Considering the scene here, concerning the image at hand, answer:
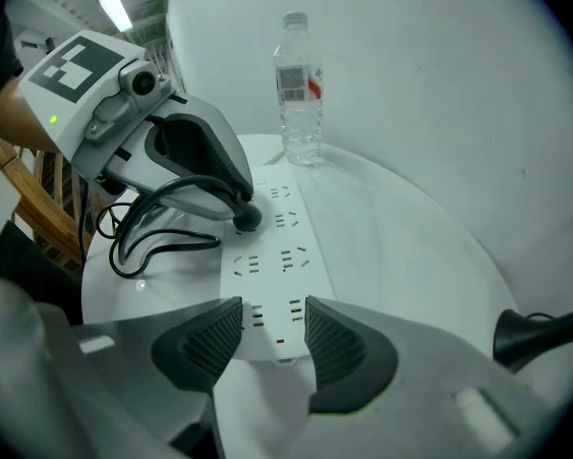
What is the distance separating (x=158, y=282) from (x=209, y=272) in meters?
0.076

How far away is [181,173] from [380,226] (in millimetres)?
216

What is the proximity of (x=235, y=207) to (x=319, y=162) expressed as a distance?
21.4cm

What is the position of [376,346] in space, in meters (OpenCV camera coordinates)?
(0.036, 0.046, 0.048)

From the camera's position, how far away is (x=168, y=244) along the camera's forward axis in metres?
0.178

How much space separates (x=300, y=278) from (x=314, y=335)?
0.044 m

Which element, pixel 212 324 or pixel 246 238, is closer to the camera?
pixel 212 324

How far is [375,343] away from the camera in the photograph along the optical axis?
0.164 ft

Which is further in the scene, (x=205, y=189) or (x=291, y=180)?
(x=291, y=180)

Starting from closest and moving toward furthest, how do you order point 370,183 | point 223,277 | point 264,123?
point 223,277, point 370,183, point 264,123

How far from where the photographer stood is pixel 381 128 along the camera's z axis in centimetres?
22.0

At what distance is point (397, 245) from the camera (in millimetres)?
166

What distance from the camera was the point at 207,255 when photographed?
17.1 centimetres

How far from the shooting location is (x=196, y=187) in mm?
94

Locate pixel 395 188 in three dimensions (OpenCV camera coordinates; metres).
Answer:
(0.179, -0.065, 0.221)

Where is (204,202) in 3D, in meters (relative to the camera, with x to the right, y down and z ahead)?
(-0.056, -0.019, 0.096)

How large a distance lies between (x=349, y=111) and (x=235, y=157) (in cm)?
27.4

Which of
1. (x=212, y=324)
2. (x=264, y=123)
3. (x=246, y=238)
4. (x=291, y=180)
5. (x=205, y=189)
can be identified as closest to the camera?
(x=212, y=324)

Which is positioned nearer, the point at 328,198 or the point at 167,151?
the point at 167,151

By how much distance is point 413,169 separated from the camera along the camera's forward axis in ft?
0.697

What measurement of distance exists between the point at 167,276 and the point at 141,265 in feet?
0.178

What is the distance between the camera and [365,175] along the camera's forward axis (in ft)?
0.792

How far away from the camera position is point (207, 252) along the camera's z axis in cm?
17.3
